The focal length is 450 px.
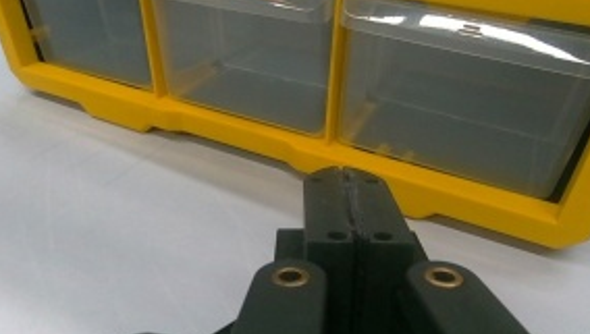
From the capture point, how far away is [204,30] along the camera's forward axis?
0.260 metres

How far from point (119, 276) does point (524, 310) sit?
0.182 meters

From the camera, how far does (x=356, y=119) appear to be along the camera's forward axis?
24.1 cm

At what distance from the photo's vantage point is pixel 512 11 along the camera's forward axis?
7.07 inches

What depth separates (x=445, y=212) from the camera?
0.227 m

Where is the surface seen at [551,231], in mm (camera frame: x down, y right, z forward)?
(30, 120, 206)

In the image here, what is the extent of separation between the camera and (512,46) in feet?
0.596

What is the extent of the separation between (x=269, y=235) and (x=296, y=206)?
0.089 ft

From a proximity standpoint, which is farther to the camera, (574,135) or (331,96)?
(331,96)

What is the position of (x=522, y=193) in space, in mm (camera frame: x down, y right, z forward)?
(13, 111, 217)

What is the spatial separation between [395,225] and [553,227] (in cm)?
15.4

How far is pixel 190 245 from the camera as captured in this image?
0.223 metres

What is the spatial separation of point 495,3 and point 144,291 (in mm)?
191

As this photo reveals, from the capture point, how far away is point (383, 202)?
10.1 cm

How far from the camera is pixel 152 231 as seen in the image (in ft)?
0.758

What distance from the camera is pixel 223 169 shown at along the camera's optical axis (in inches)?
10.98

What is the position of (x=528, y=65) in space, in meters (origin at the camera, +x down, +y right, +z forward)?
(-0.041, 0.094, 0.181)

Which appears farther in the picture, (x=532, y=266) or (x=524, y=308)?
(x=532, y=266)

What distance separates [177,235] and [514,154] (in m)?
0.169

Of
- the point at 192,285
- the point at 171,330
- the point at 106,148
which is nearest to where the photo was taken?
the point at 171,330

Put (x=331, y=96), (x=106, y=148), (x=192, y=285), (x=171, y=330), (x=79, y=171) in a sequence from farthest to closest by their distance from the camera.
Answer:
(x=106, y=148) > (x=79, y=171) > (x=331, y=96) > (x=192, y=285) > (x=171, y=330)

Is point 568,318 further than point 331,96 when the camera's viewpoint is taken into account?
No

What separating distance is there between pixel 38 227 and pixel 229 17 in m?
0.148
